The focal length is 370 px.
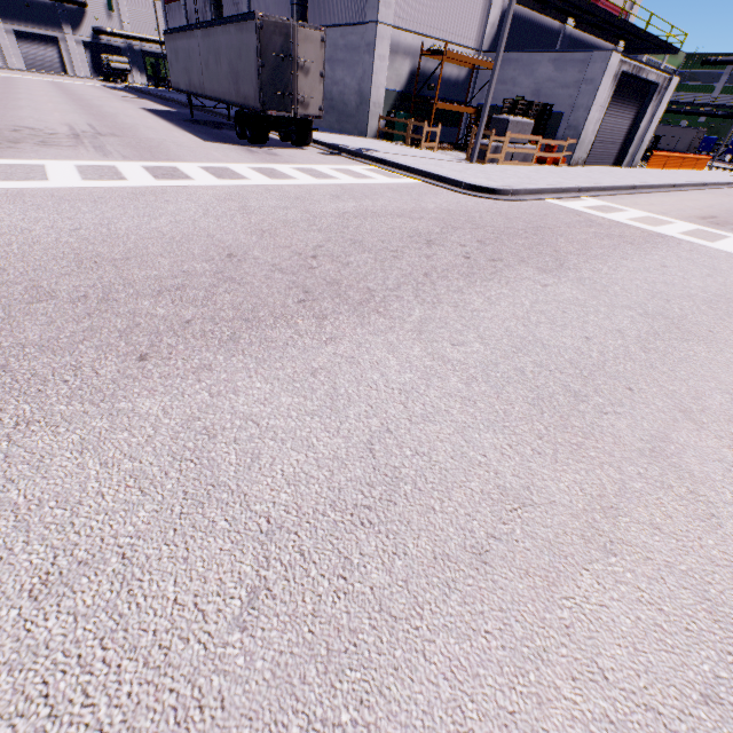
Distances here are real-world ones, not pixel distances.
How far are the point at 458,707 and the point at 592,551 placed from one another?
46.7 inches

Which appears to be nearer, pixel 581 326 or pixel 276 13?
pixel 581 326

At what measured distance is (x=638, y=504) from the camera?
2473 millimetres

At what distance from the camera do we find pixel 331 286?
15.6 ft

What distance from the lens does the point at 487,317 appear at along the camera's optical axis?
4.52m

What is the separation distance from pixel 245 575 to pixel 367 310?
10.1 ft

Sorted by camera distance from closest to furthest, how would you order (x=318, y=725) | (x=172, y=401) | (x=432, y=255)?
1. (x=318, y=725)
2. (x=172, y=401)
3. (x=432, y=255)

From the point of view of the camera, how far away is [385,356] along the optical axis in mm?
3584

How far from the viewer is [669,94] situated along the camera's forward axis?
22.4 meters

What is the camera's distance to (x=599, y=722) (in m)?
1.54

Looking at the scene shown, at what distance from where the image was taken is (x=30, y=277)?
4086mm

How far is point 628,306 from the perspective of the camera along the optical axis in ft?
17.5

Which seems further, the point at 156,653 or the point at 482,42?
the point at 482,42

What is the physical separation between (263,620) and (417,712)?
0.75 meters

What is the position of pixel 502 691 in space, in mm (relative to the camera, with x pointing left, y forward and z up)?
(-588, 1587, -1406)

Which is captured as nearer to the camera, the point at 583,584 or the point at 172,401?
the point at 583,584

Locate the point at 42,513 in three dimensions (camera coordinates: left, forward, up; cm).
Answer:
(176, 199, -80)

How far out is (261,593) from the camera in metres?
1.79

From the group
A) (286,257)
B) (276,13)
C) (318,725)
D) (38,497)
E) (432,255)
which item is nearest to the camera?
(318,725)

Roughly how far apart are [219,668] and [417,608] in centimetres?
92

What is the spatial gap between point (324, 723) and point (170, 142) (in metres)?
16.7

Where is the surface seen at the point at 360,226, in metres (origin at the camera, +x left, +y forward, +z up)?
(0.12, 7.19, 2.75)

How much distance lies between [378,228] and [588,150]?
20692 millimetres
